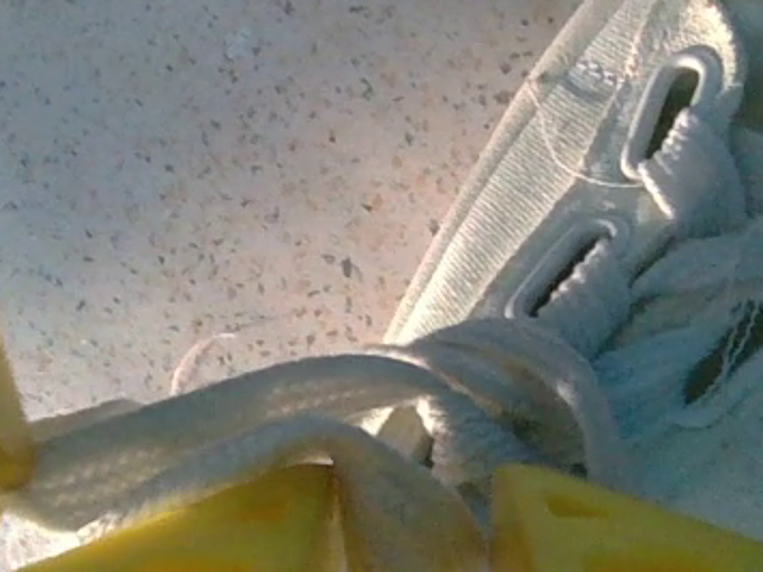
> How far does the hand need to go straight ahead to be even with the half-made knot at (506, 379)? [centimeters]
1.8 cm or so.
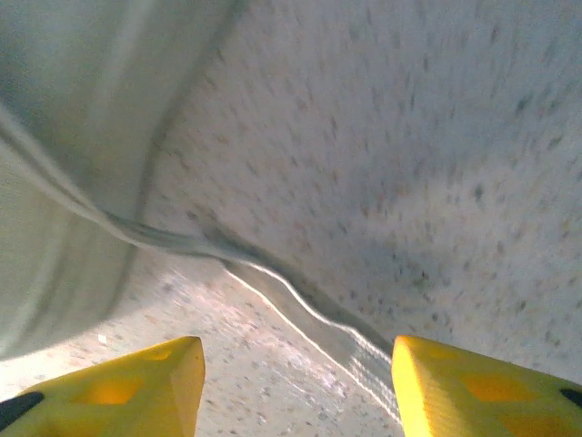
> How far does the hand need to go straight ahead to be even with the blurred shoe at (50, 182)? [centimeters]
3.3 cm or so.
